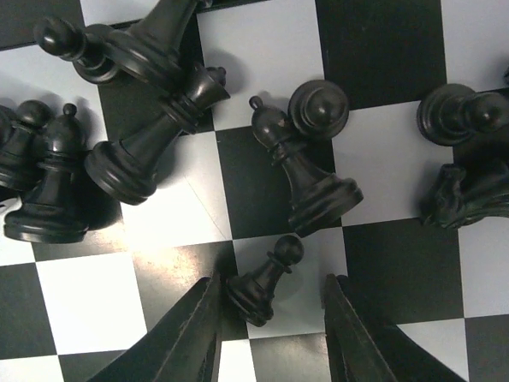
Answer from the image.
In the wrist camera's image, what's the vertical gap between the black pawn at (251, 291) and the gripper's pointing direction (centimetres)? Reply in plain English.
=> Moving 0.4 cm up aligns it.
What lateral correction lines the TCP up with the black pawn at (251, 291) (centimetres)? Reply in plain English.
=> From here, 0.6 cm to the left.
